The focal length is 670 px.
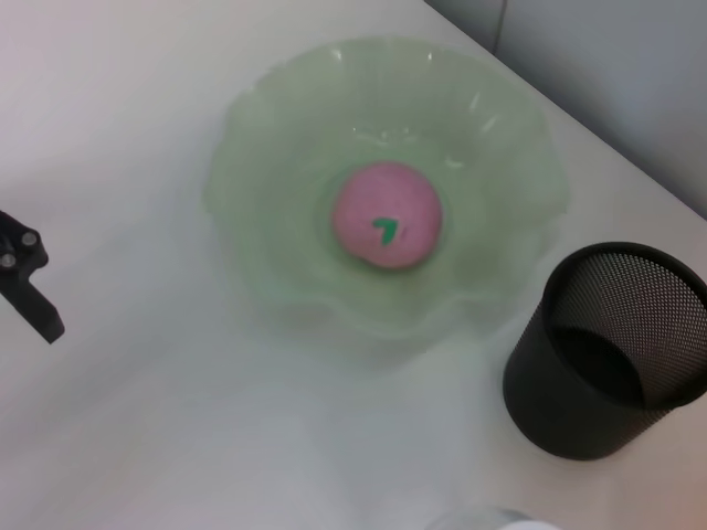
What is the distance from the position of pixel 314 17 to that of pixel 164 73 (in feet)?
0.43

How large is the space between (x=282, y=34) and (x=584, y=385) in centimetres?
37.9

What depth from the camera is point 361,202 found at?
39.7 cm

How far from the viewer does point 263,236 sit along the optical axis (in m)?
0.41

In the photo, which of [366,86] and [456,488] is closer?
[456,488]

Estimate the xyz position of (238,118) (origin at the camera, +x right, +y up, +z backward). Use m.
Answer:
(-0.078, 0.093, -0.422)

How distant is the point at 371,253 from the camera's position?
404 mm

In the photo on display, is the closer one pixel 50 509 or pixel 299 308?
pixel 50 509

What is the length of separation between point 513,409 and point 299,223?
0.18 meters

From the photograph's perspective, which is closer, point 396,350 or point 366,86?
point 396,350

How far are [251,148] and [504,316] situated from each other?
0.631ft

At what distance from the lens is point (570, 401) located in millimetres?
312

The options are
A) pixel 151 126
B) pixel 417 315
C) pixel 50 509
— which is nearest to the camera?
pixel 50 509

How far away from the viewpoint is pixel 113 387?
39.4 cm

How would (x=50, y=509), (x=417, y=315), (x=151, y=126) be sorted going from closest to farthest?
(x=50, y=509) → (x=417, y=315) → (x=151, y=126)

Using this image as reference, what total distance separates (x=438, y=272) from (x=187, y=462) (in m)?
0.19

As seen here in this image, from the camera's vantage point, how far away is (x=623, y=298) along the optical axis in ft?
1.18

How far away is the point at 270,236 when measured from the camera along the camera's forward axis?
415 mm

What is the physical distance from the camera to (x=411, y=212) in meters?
0.39

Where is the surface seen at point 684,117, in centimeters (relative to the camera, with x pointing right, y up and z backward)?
(21.3, 9.8, -44.5)

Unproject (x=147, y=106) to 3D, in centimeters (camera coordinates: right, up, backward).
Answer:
(-15.9, 11.9, -50.0)

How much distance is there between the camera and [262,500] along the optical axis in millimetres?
364

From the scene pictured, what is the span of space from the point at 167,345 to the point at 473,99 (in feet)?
0.84
